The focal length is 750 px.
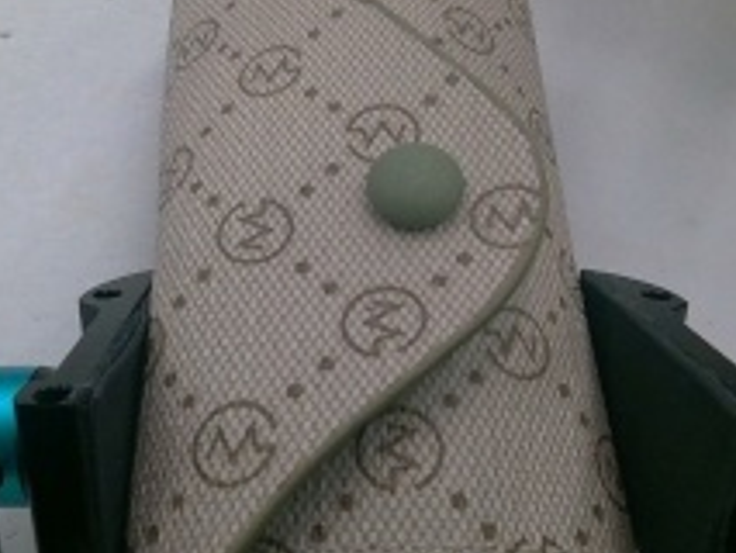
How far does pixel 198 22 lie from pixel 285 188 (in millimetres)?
35

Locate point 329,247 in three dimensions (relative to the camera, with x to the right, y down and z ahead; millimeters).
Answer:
(-4, -3, 77)

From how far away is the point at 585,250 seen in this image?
0.131 metres

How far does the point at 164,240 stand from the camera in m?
0.082

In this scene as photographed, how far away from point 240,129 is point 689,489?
0.059 m

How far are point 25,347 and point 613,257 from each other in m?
0.096

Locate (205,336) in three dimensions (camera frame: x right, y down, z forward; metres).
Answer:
(-0.016, 0.006, 0.073)

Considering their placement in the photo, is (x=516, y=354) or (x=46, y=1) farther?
(x=46, y=1)

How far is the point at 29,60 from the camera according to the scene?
138mm

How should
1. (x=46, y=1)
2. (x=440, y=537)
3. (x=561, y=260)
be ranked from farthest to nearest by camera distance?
(x=46, y=1), (x=561, y=260), (x=440, y=537)

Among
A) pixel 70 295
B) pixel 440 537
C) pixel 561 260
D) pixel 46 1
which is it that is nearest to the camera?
pixel 440 537

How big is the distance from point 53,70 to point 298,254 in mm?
87

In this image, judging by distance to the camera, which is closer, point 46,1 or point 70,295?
point 70,295

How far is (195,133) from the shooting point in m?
0.087

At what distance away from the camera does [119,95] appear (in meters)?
0.136

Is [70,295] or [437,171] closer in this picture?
[437,171]

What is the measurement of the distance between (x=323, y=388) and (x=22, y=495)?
3.2 cm

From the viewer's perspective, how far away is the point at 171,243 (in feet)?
0.264

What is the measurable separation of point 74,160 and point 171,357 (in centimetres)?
6.7

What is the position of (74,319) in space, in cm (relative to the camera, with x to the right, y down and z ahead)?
(-4.5, 0.7, 11.0)

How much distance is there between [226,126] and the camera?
0.284ft

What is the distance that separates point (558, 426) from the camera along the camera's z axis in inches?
2.96

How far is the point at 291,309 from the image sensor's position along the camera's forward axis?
0.241 ft
